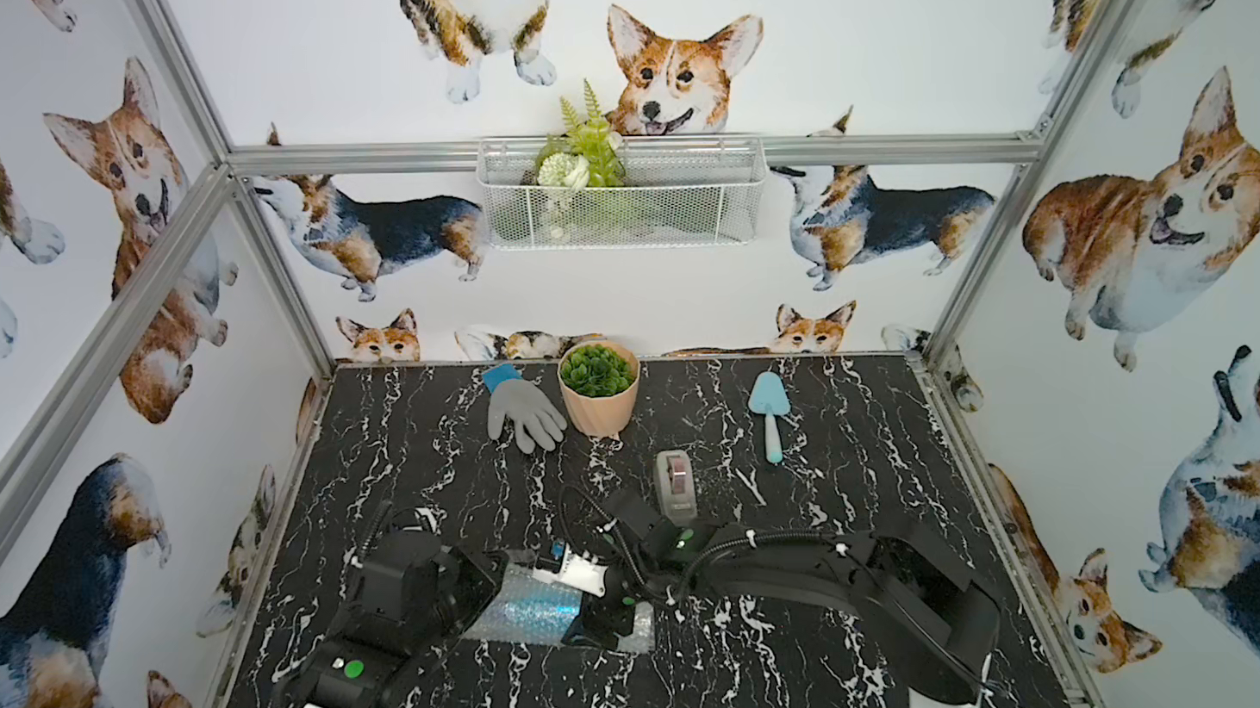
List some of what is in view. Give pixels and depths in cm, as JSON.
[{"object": "green fern in basket", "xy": [585, 152], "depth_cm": 83.8}, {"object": "beige pot green plant", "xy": [599, 383], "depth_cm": 104.7}]
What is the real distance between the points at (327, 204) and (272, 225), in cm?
10.4
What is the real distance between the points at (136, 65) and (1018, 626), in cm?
136.5
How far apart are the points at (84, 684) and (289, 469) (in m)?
0.506
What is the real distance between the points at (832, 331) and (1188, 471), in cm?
60.4
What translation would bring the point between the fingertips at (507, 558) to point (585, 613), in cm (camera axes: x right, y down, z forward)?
9.6, 6.3, -1.3
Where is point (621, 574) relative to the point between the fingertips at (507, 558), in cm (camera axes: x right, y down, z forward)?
13.9, 1.5, -1.5
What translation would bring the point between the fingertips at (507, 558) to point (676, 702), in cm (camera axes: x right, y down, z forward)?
21.2, 20.2, 5.9
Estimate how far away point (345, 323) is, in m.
1.212
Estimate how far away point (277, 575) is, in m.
0.965
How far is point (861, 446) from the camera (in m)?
1.108
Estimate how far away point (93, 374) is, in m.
0.657
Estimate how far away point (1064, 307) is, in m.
0.940
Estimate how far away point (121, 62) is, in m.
0.764
